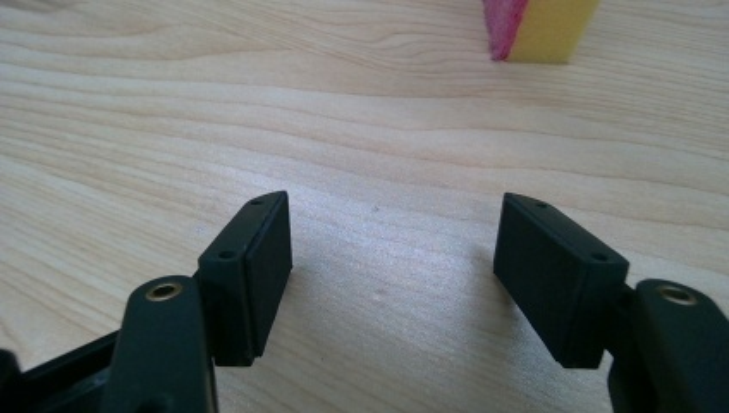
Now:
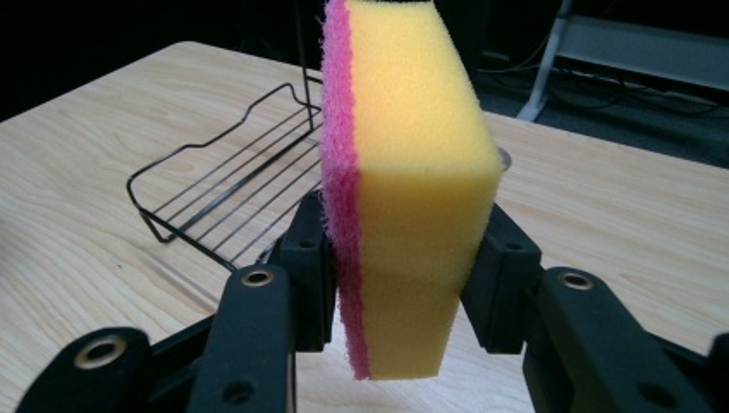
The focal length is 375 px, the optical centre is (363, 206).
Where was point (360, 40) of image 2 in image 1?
out of view
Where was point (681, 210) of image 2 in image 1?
out of view
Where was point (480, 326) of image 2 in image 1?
on the gripper
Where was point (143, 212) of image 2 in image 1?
out of view
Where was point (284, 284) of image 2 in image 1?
on the gripper
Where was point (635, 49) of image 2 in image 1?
out of view
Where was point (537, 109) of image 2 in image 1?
out of view
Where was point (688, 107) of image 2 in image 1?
out of view
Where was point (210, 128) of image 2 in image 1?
out of view
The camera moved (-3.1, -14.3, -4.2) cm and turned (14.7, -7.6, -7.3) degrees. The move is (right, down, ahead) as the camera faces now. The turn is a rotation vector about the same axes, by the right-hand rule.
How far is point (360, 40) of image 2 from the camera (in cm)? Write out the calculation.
Match in image 1: out of view, so can't triangulate
Depth ~ 7.0 cm
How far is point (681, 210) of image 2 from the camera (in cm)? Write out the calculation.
Match in image 1: out of view, so can't triangulate
Depth ~ 31.5 cm
